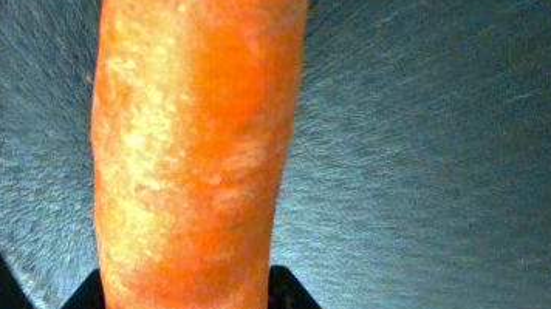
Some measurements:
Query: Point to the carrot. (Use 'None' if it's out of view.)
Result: 195,102
